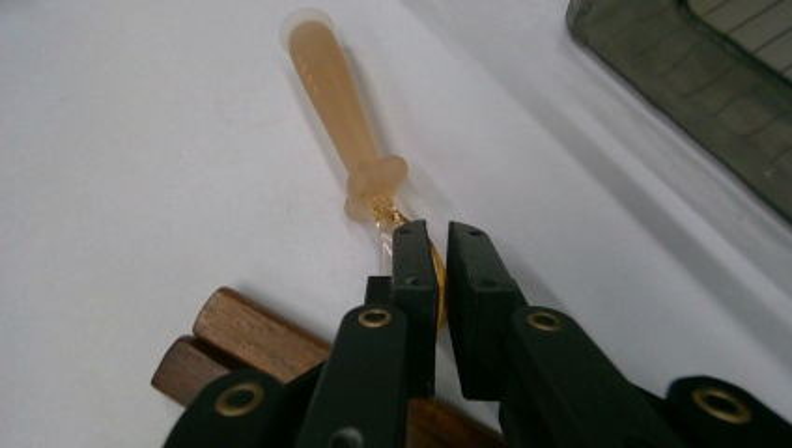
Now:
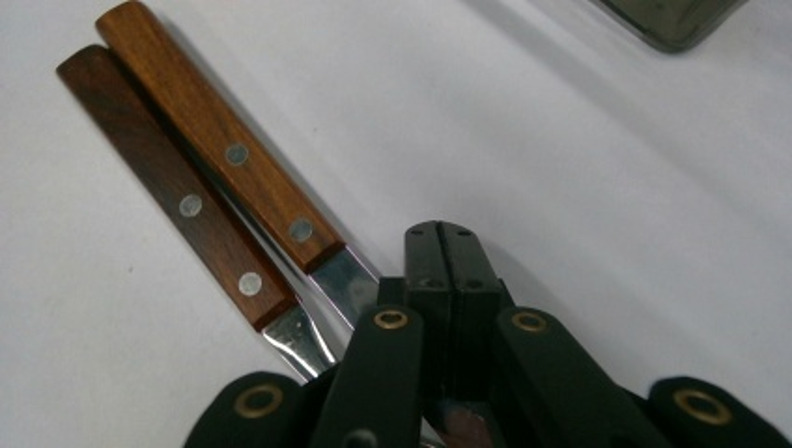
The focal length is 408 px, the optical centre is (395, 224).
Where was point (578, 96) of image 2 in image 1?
out of view
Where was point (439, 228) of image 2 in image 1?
on the gripper
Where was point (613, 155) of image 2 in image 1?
out of view
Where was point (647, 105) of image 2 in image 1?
out of view
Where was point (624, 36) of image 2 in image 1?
out of view
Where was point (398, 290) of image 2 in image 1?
on the gripper
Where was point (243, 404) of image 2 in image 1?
on the gripper
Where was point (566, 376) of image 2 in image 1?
on the gripper
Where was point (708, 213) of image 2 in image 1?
out of view
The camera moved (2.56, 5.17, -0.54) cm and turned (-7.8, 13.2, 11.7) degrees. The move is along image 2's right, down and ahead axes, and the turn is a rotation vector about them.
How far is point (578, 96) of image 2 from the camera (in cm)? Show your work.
In image 1: out of view, so can't triangulate
Depth by eye ≈ 12.2 cm
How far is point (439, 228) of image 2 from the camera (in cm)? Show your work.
In image 1: it moves with the camera, so can't triangulate
Depth by eye ≈ 11.2 cm
